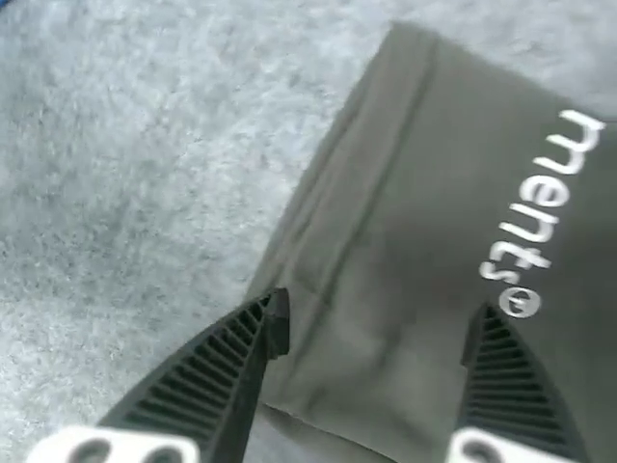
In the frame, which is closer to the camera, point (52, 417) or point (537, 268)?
point (537, 268)

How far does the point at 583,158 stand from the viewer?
15.5 cm

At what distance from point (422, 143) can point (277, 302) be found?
8.3 centimetres

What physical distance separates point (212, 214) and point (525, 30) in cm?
13.6

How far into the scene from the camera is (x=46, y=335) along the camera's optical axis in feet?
0.64

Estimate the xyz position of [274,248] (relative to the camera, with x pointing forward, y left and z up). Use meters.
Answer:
(0.176, 0.018, -0.007)

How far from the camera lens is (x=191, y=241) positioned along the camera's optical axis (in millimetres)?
181

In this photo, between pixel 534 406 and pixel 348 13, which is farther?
pixel 348 13

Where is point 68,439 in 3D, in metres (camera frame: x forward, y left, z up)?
(0.071, 0.041, -0.034)

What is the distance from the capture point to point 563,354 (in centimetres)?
16.0

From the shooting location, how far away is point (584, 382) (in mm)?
160

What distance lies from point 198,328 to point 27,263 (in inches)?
3.31

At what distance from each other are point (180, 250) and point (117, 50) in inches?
3.40

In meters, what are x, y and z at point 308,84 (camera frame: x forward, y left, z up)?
(0.169, 0.003, 0.057)

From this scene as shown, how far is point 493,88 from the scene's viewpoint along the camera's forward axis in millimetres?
158

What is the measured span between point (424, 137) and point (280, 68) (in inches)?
2.44

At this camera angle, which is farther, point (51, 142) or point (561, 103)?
point (51, 142)

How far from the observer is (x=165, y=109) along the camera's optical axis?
178 mm

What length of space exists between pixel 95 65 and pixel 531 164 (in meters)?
0.18

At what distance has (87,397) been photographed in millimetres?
194

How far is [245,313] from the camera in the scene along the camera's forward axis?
11.9 cm

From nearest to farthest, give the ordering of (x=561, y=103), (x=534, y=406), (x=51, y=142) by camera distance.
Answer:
(x=534, y=406), (x=561, y=103), (x=51, y=142)

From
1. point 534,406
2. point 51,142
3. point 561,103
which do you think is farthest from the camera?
point 51,142
